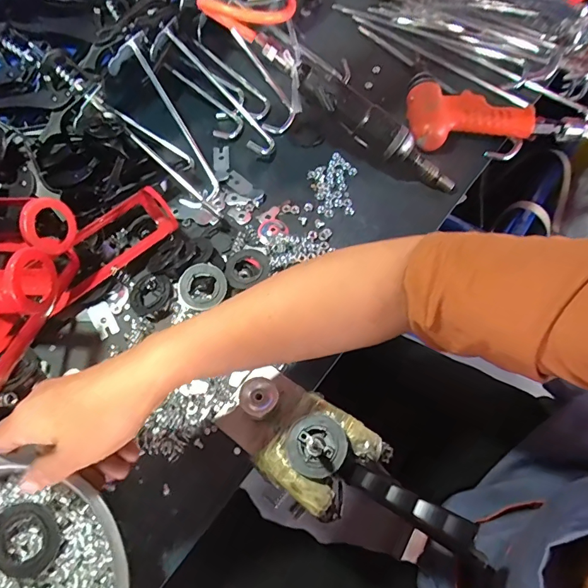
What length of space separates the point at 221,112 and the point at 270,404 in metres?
0.418

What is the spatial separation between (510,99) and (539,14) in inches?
5.60

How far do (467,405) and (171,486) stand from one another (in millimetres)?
290

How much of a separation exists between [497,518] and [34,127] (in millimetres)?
658

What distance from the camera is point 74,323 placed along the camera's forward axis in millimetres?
435

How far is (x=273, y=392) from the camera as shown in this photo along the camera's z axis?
37.0cm

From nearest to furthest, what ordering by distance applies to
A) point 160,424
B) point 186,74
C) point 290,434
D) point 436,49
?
point 290,434 → point 160,424 → point 186,74 → point 436,49

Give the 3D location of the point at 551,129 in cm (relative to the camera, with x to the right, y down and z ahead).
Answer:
(30.7, -19.7, 51.9)

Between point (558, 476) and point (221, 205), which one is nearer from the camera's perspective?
point (558, 476)

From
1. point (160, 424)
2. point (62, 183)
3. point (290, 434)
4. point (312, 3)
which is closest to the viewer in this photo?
point (290, 434)

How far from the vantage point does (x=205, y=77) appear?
56.6 cm

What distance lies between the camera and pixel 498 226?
0.762 metres

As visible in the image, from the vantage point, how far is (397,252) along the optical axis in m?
0.314

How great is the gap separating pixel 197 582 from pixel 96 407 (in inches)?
9.76

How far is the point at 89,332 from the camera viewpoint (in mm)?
429

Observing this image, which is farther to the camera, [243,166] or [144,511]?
[243,166]

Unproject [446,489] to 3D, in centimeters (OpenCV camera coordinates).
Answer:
(16.1, 20.8, 44.3)

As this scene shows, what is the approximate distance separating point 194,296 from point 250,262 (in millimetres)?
71

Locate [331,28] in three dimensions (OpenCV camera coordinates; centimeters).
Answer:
(6.0, -43.4, 69.8)

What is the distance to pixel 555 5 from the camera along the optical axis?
1.971ft

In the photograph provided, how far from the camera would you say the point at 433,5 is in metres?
0.689

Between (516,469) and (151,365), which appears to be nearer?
(151,365)

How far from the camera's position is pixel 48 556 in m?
0.277
